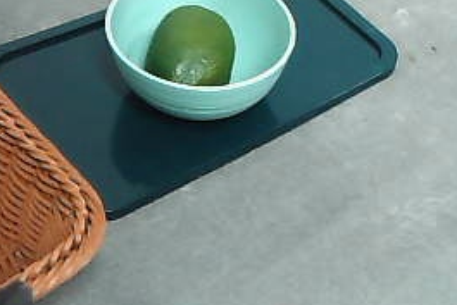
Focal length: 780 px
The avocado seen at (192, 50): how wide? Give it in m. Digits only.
0.05
